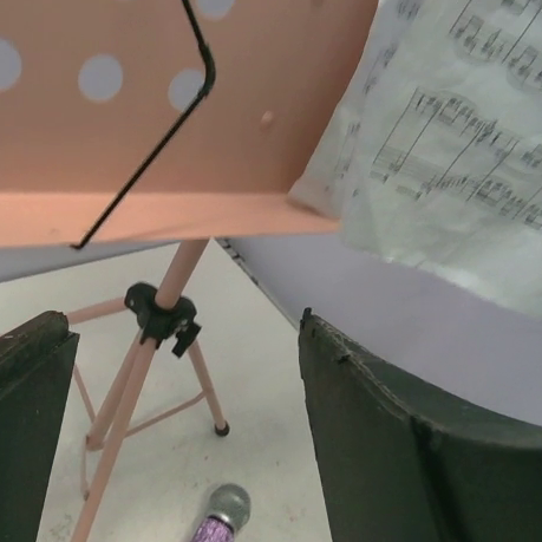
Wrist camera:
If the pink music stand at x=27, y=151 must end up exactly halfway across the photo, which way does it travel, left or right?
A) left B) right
B)
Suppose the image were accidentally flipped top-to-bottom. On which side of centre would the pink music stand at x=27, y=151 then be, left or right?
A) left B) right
A)
